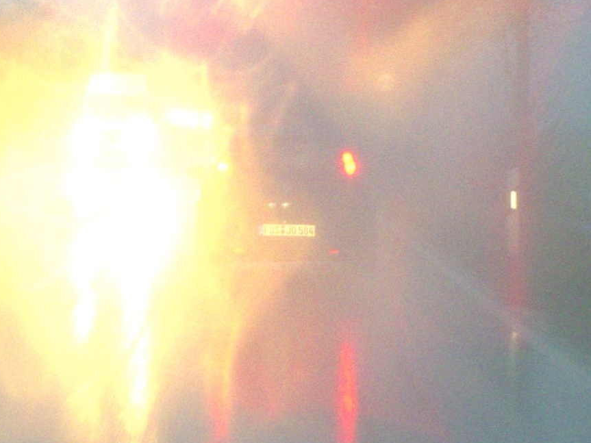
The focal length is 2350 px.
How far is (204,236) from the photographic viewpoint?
796 inches

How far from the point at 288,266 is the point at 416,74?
122 feet

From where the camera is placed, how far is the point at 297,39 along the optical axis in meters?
57.3

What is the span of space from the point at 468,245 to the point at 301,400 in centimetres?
470

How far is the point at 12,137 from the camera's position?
5730 cm

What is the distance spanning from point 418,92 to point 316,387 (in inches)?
1469

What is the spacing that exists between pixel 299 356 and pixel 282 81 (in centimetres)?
3725

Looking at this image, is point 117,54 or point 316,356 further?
point 117,54

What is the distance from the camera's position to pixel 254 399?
2044 cm

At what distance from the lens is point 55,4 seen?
57.3 m

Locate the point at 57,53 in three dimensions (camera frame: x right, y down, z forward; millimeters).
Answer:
(-5839, -4075, 57343)

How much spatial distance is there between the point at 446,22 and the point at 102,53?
848 centimetres

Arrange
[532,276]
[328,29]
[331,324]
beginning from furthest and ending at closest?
1. [328,29]
2. [532,276]
3. [331,324]

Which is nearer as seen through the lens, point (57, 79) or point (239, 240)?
point (239, 240)

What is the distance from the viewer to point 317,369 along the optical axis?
20375 mm

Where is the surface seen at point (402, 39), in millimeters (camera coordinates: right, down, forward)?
(2610, -4421, 57214)

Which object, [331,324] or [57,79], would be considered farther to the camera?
[57,79]

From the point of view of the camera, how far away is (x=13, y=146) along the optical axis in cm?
5740

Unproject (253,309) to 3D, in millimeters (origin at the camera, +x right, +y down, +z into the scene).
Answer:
(-359, 752, 20268)

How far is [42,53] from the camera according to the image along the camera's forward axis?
57.5 meters

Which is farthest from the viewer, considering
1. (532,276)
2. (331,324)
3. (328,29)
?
(328,29)

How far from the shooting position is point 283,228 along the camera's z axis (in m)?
20.4

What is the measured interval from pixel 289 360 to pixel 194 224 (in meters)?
1.44
